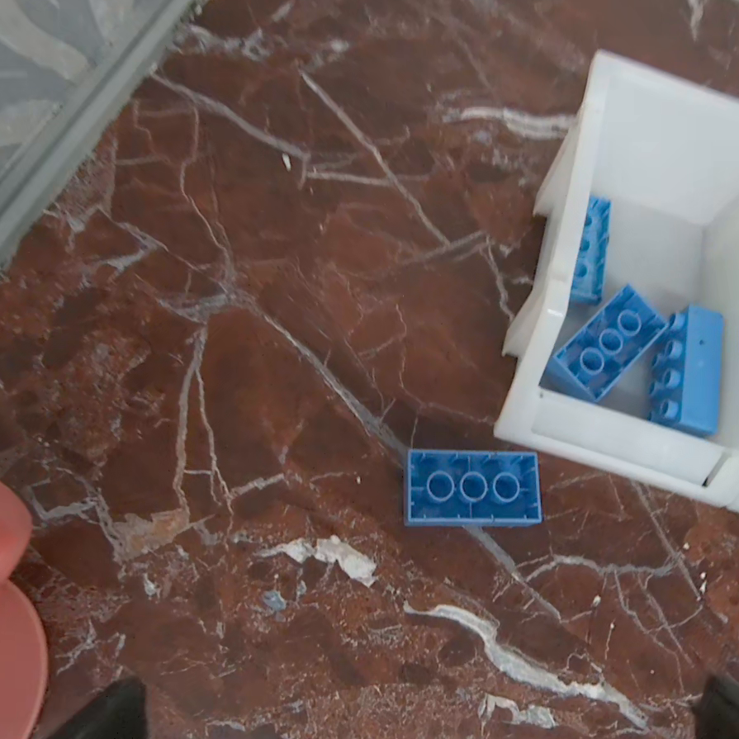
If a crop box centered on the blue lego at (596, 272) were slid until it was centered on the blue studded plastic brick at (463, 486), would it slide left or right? left
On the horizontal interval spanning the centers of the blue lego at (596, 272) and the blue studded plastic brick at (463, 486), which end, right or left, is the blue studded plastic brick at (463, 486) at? left
